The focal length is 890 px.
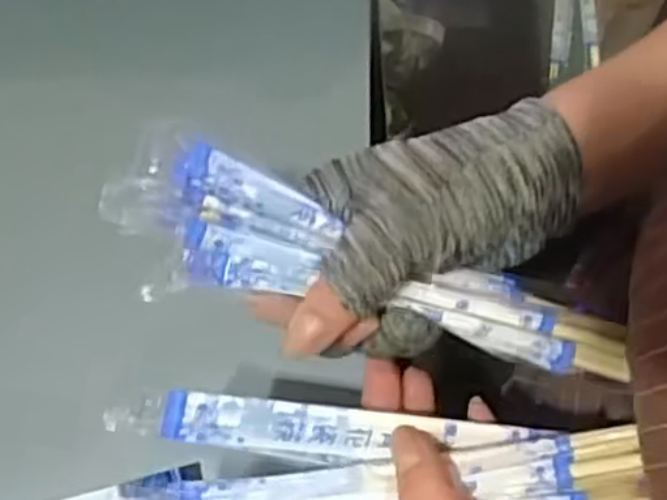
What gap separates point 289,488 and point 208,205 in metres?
0.10

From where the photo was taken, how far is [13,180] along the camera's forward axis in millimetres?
516

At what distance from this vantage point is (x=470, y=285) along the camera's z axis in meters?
0.35

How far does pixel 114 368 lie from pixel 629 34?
0.73 m

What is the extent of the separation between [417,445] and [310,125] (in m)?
0.22

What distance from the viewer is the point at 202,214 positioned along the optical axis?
309 millimetres

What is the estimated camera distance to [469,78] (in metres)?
1.05

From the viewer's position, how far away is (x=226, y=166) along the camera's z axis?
0.31 m

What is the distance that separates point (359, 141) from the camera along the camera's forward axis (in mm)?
493

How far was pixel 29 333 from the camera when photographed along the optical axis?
547 millimetres

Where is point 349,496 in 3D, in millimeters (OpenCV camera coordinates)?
(6, 87, 312)

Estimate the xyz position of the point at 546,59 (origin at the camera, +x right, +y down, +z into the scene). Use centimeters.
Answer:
(25.5, -22.7, 104.4)

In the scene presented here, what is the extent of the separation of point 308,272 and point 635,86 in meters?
0.14

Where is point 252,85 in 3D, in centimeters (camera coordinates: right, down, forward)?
(-4.3, -8.9, 48.2)

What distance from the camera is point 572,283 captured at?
0.50 metres

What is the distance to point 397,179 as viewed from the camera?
0.32 metres
